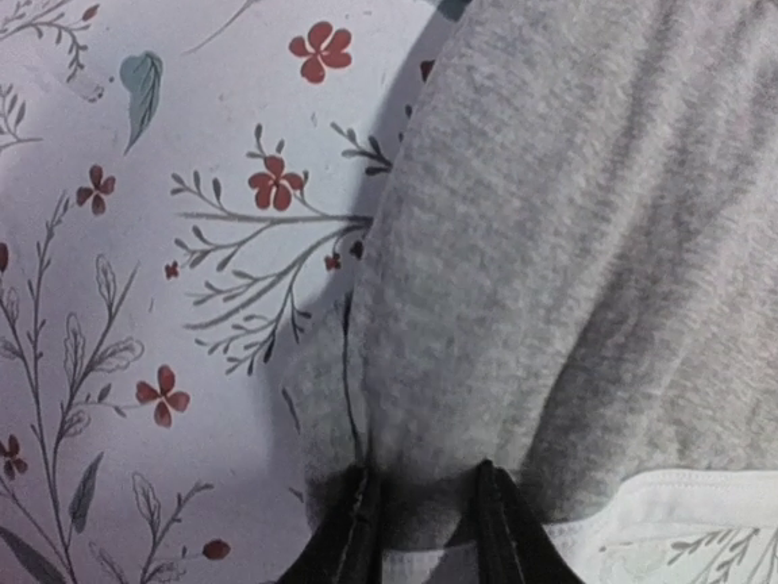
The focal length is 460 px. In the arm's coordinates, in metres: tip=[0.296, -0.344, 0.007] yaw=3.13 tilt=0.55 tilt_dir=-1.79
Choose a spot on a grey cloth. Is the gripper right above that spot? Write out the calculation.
Grey cloth: pixel (608, 289)
Going straight down, the gripper lands at: (429, 485)
Offset right in the picture: about 0.042 m
Offset up in the picture: about 0.043 m
Picture right, in the arm's axes = (cos(yaw), sin(yaw)) = (cos(3.13), sin(3.13)) = (-1.000, 0.012)
Picture up, in the arm's axes = (-sin(yaw), cos(yaw)) = (-0.012, -1.000)
Move = offset right * picture right + offset up * picture up = 0.042 * (-1.000, 0.012) + 0.043 * (-0.012, -1.000) = (-0.043, -0.042) m
Target = tip + move = (0.296, -0.344) + (-0.043, -0.042) = (0.253, -0.386) m
Distance to move = sqrt((-0.043)^2 + (-0.042)^2) = 0.060 m
Lined up (within 0.02 m)? 0.060 >= 0.02, so no
